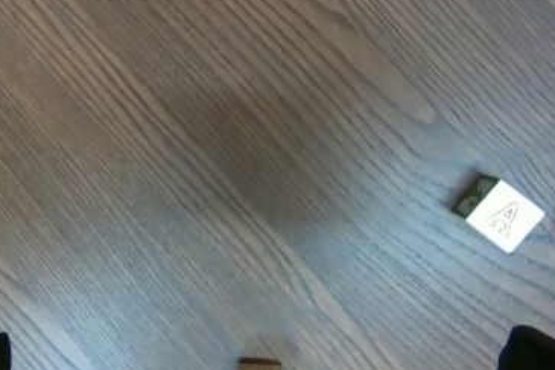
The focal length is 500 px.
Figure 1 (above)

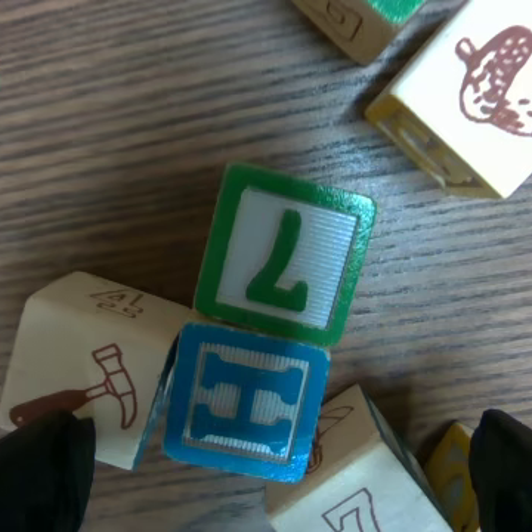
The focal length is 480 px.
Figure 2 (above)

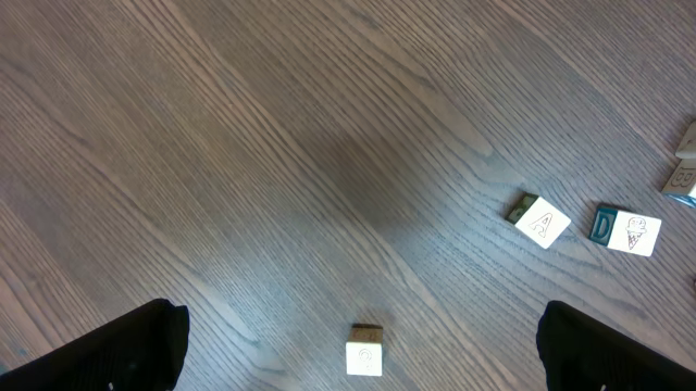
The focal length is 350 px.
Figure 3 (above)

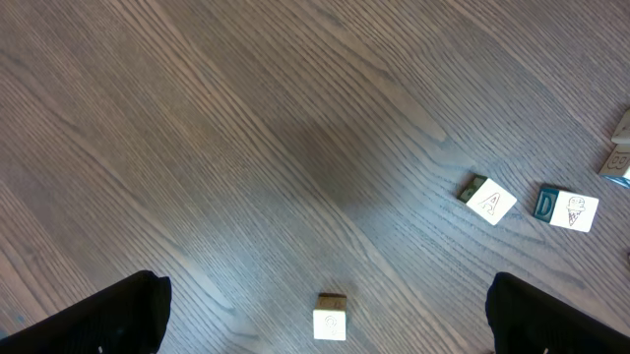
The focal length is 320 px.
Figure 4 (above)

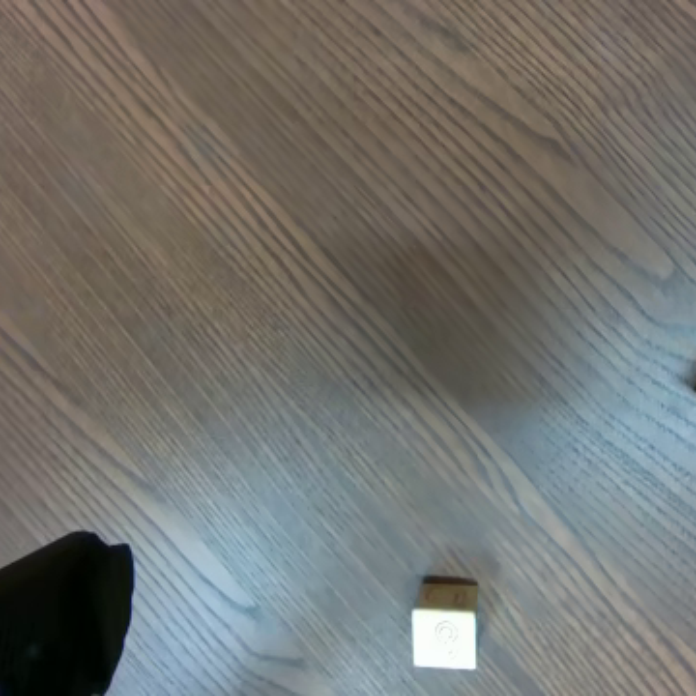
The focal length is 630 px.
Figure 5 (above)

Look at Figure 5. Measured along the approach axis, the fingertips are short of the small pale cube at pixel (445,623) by 143 millimeters.
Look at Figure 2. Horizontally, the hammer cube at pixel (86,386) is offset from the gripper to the left.
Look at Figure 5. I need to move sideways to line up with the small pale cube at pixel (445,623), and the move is 14 millimeters right.
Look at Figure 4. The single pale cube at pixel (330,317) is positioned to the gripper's right.
